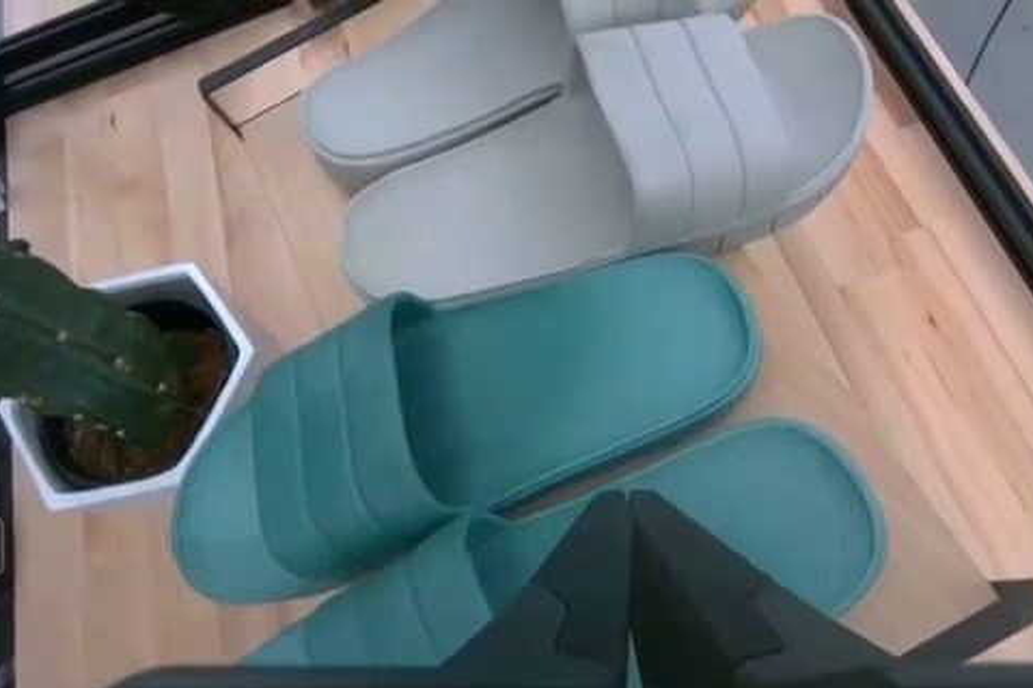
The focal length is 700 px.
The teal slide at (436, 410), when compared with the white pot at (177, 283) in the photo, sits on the right.
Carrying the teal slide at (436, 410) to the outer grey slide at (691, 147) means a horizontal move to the right in the frame.
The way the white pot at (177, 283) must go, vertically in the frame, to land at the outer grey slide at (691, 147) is up.
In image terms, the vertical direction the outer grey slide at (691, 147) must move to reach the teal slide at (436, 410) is down.
